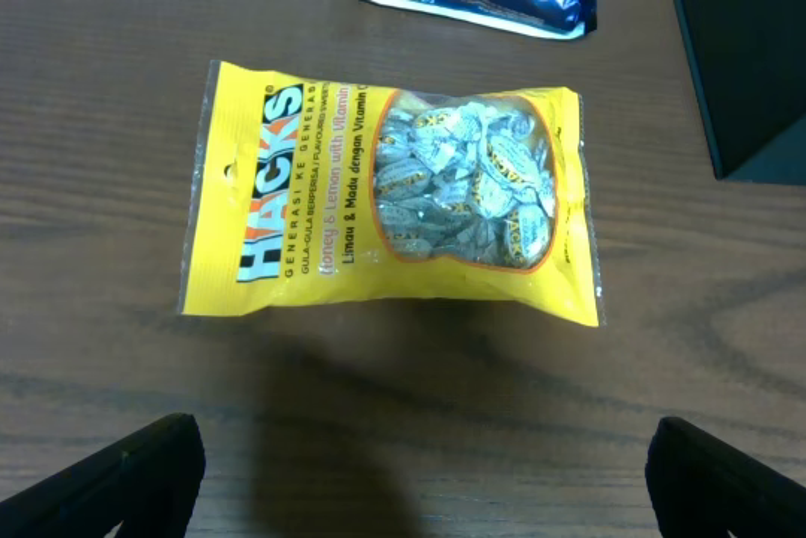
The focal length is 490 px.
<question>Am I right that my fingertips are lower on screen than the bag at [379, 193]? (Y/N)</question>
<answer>Y.</answer>
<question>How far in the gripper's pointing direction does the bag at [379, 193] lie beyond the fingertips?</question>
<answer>4.3 in in the pointing direction.</answer>
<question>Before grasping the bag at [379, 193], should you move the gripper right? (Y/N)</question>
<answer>N</answer>
